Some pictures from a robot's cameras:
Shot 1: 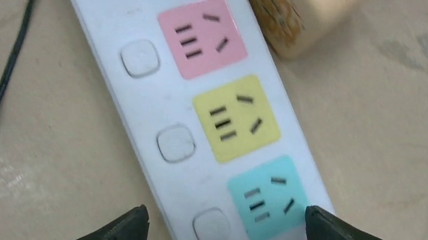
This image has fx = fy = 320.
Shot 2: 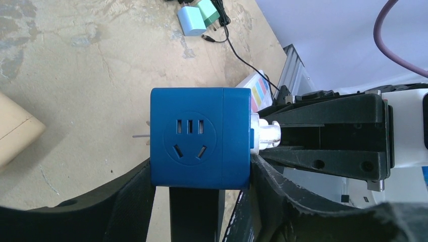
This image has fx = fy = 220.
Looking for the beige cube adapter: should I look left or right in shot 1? Right.
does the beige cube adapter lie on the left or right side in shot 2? Left.
